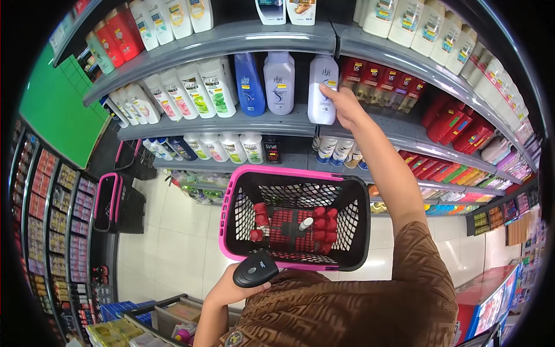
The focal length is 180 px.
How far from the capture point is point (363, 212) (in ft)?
2.159

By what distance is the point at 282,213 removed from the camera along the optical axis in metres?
1.090

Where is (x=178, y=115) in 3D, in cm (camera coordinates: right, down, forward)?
(-35.4, -23.4, 50.9)

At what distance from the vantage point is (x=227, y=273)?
0.328 meters

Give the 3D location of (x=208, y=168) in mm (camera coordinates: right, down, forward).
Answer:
(-411, -86, 947)

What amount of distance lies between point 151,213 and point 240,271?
5.944 ft

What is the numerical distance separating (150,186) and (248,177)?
1.604 m

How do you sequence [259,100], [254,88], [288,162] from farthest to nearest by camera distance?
[288,162]
[259,100]
[254,88]

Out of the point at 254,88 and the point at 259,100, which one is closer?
the point at 254,88

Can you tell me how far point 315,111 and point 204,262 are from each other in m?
1.568

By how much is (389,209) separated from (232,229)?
58.5 cm

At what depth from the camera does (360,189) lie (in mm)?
691

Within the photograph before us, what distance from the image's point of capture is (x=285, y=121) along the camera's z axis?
1.674 ft

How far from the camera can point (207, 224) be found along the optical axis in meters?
1.526

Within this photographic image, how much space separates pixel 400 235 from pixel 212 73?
55.7 cm

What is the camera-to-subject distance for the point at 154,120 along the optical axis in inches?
20.52

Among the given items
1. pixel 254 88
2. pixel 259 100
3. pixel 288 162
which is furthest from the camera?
pixel 288 162

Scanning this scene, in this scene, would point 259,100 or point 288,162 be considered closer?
point 259,100

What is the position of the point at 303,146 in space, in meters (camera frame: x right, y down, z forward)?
(0.111, -0.177, 0.842)

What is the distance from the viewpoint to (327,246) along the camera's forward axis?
0.794 m

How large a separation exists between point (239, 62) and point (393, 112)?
573 mm

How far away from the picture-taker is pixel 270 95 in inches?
17.59
